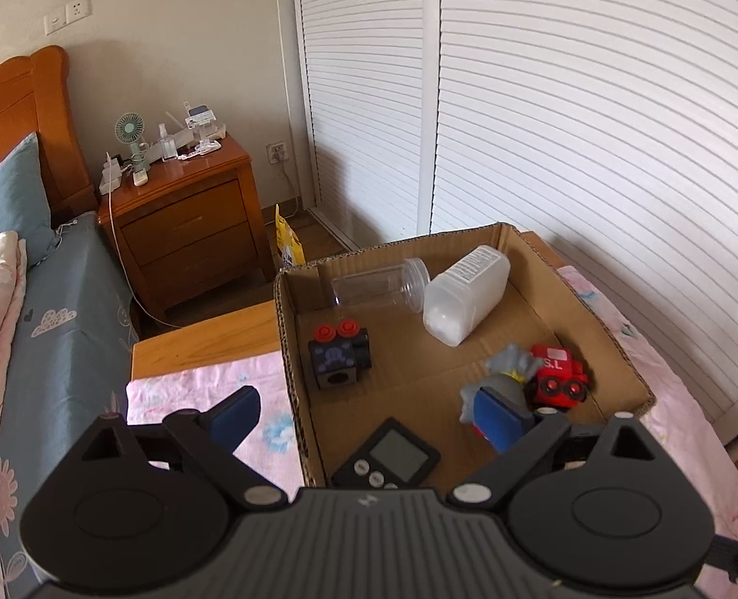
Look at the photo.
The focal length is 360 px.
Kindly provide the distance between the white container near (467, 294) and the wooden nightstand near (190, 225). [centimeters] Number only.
90.8
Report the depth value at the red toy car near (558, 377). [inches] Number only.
10.0
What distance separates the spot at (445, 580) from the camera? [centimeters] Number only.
3.8
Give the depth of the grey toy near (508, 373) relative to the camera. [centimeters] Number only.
25.1
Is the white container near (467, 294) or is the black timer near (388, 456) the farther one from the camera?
white container
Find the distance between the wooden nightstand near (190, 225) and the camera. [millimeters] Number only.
934
